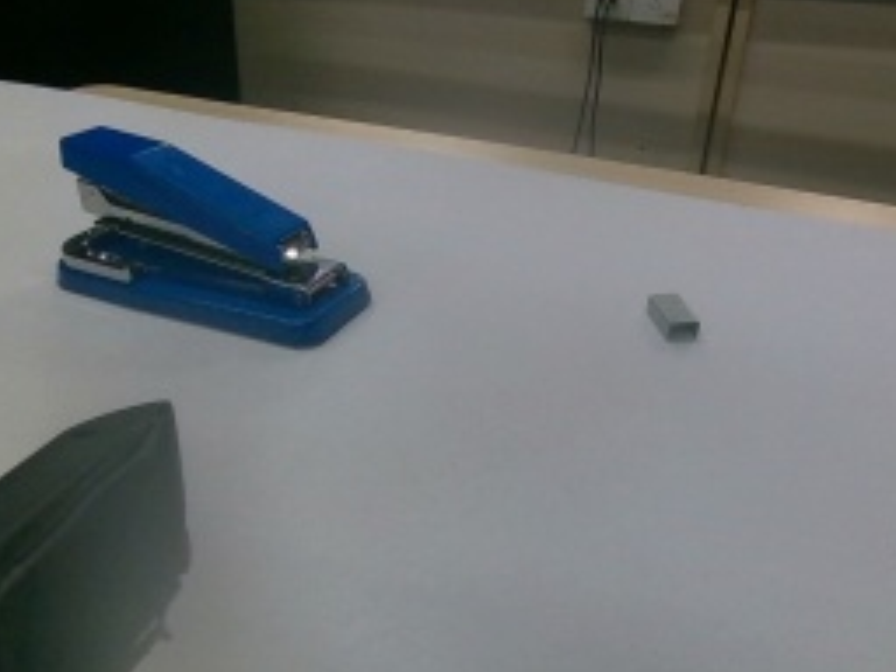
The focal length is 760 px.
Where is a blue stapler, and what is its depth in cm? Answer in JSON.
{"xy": [194, 250], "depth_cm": 30.5}
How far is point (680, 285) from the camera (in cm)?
33.6
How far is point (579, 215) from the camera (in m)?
0.40
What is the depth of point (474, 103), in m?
1.57
